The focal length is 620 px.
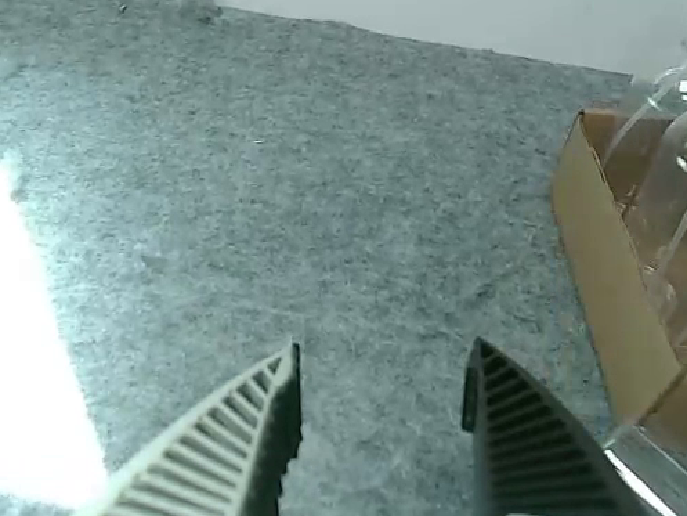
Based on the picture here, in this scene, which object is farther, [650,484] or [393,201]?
[393,201]

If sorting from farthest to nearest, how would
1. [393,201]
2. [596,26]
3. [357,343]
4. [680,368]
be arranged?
1. [596,26]
2. [393,201]
3. [357,343]
4. [680,368]

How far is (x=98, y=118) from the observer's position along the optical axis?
0.37m

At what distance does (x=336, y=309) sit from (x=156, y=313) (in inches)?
3.05

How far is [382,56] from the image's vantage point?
0.44 m

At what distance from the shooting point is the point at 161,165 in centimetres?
34.6

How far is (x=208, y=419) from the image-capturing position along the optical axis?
0.348 feet

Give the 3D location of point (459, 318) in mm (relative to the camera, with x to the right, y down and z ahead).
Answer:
(52, 27, 278)

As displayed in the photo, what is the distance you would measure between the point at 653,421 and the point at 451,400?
0.08m

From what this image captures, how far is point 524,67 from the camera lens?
1.462ft

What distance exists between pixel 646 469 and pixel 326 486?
0.12 metres

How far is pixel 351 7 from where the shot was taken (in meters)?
0.46

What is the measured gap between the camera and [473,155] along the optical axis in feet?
1.20

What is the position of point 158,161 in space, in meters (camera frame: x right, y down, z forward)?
(-0.101, -0.053, 0.347)

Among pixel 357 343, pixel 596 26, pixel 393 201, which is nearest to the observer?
pixel 357 343

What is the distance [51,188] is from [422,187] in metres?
0.19

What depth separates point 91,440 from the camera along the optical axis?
0.757 ft

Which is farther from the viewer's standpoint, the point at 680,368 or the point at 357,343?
the point at 357,343

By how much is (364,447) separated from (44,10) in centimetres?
40.4

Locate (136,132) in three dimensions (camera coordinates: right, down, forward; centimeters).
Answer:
(-11.9, -7.2, 36.5)

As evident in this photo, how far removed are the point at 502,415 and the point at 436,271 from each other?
193mm

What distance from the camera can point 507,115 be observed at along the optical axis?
0.40 meters

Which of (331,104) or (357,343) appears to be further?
(331,104)
